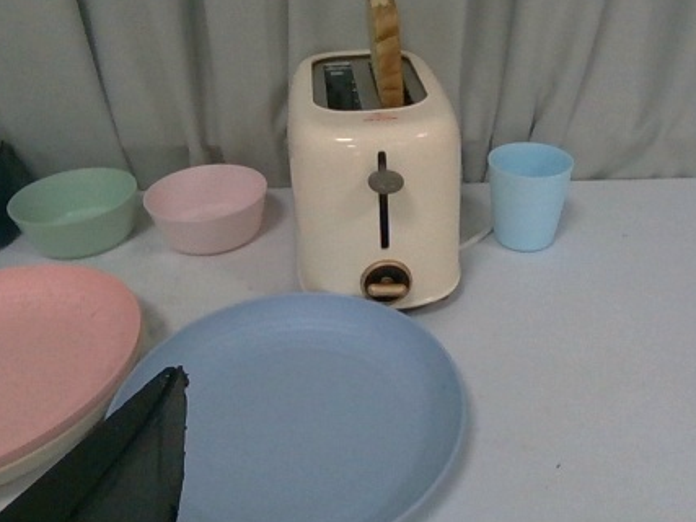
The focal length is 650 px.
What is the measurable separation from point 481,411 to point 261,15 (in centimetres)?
40.3

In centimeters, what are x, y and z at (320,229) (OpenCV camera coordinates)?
(-2.1, -2.5, 49.6)

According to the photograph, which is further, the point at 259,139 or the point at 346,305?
the point at 259,139

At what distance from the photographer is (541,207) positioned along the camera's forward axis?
578mm

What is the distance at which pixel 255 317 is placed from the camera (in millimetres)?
517

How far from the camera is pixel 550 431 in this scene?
43.3cm

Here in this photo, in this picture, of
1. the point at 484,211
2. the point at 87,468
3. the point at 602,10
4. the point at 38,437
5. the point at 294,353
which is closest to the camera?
the point at 87,468

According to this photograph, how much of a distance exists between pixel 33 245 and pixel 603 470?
1.813 ft

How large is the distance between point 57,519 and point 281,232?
58.6 cm

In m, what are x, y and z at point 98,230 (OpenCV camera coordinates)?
(-0.235, -0.029, 0.620)

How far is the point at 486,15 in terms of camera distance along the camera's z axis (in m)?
0.601

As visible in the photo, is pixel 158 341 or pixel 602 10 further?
pixel 602 10

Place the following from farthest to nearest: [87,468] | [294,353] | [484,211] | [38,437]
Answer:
[484,211], [294,353], [38,437], [87,468]

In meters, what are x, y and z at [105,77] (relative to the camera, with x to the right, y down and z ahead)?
(-0.242, -0.184, 0.646)

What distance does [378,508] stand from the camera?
38.2cm

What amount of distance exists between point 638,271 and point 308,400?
1.067ft

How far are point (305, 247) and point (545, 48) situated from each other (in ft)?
1.019

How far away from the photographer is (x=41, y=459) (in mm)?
420

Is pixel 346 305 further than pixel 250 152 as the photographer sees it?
No

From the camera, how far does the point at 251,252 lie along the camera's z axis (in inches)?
24.72

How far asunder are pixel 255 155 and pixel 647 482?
1.560ft

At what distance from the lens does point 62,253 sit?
0.624m

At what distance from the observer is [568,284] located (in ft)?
1.860
